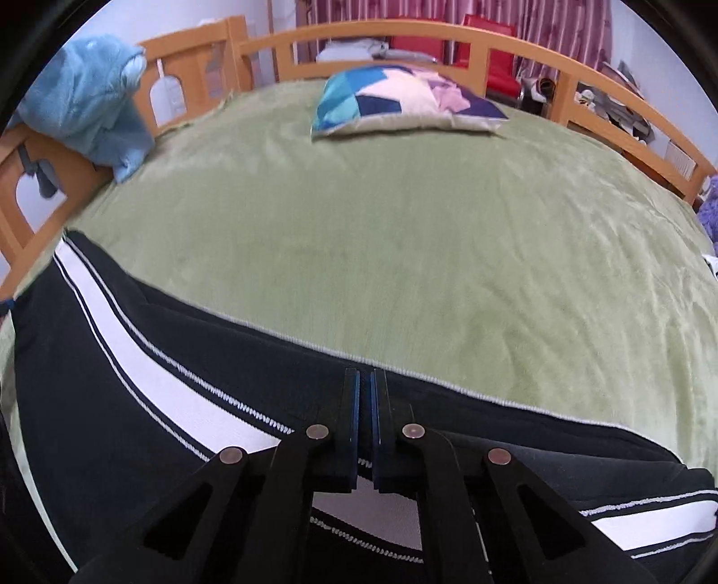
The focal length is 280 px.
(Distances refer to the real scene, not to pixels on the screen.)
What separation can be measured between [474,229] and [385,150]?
206mm

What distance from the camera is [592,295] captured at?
20.1 centimetres

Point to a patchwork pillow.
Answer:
(404, 98)

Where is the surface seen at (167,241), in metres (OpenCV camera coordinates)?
(-0.226, -0.063, 0.268)

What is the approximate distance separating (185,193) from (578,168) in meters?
0.71

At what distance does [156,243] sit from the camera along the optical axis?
26.9 cm

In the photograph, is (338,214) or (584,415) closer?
(584,415)

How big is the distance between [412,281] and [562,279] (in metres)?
0.15

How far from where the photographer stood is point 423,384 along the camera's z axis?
0.16 m

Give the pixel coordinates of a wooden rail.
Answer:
(404,31)

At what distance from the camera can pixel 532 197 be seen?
0.30 m

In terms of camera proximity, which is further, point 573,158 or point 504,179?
point 573,158

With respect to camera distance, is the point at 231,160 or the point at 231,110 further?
the point at 231,110

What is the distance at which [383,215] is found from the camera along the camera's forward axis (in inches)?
10.61

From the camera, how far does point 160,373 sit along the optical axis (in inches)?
5.59

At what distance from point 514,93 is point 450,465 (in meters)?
1.73

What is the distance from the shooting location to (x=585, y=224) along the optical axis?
27.4 cm

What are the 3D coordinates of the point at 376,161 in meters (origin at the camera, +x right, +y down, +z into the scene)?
(0.024, -0.178, 0.350)

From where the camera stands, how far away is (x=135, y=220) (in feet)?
1.04
